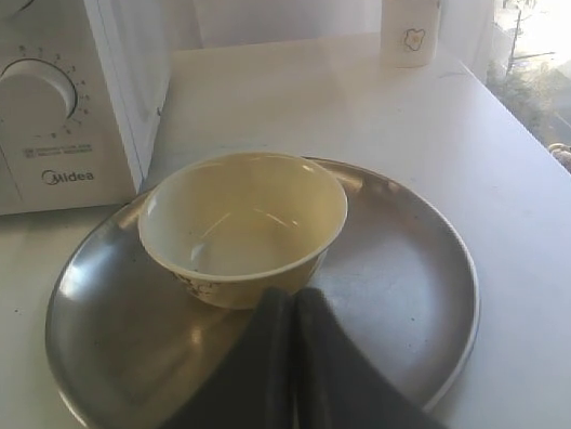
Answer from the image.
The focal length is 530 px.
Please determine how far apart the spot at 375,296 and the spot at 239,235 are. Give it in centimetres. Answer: 11.1 centimetres.
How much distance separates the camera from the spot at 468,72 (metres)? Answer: 0.658 metres.
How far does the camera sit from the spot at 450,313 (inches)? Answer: 12.9 inches.
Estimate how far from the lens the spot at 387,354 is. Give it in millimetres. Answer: 311 millimetres.
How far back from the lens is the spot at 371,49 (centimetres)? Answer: 74.6 centimetres.
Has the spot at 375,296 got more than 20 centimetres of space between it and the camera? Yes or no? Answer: Yes.
